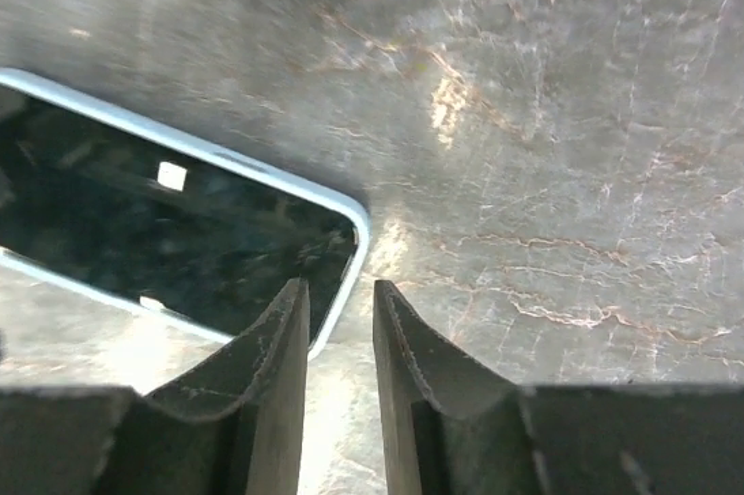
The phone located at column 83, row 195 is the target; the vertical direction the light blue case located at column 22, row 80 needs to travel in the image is down.
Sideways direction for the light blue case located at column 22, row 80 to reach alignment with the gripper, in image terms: right.
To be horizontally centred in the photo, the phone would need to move right.
